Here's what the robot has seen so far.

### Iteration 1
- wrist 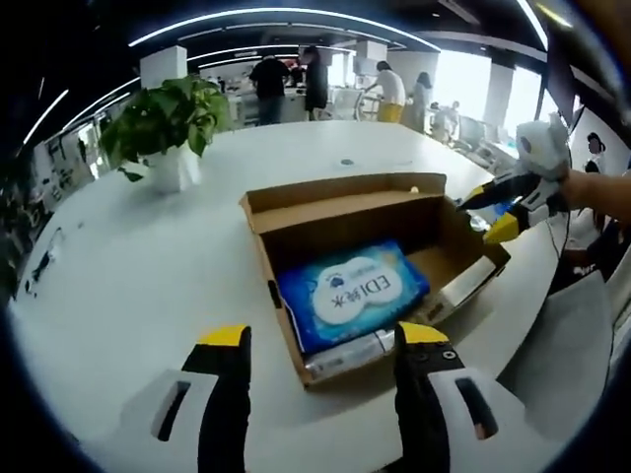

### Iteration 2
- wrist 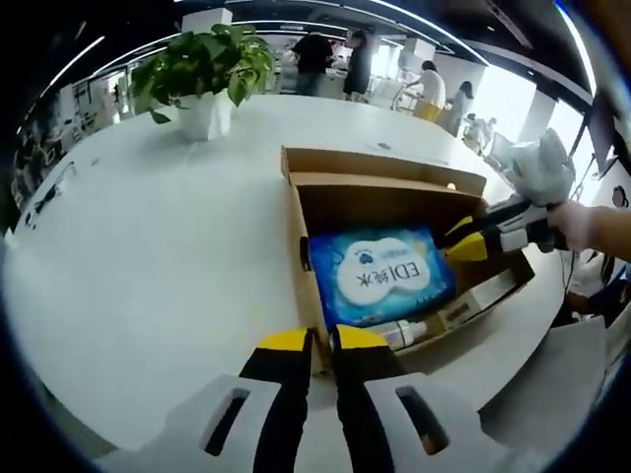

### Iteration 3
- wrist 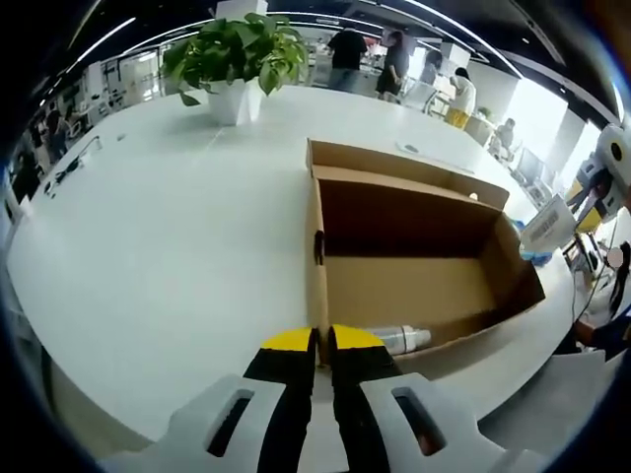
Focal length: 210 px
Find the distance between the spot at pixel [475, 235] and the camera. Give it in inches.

10.3

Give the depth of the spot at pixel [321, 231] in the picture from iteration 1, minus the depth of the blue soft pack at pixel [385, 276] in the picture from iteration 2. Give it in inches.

1.4

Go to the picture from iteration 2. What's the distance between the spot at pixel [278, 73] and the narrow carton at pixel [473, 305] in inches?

130.3

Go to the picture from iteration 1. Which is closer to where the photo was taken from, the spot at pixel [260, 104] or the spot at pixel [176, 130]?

spot at pixel [176, 130]

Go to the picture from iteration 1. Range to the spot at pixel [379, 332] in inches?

7.6

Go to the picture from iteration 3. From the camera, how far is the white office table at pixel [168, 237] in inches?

8.6

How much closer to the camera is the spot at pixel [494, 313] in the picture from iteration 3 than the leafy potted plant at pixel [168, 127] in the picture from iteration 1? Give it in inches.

3.6

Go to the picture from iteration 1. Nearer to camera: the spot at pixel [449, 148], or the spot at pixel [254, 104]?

spot at pixel [449, 148]

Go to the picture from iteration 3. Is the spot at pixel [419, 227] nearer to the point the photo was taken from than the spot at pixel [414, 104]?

Yes

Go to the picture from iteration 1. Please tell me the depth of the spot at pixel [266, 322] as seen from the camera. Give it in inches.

8.9

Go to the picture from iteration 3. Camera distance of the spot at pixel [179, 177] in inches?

11.6

